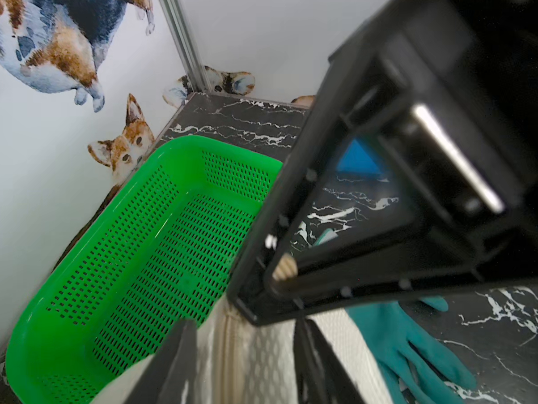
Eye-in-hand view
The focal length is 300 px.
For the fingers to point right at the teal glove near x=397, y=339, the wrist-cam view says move down.
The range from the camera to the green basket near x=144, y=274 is 48.0 cm.
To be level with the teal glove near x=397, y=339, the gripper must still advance 16.8 cm.
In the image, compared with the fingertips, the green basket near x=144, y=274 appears higher.
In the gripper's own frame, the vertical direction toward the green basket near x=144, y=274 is down.
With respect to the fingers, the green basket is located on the left.
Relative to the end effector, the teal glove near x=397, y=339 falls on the right.
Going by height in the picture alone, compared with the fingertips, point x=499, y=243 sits higher.
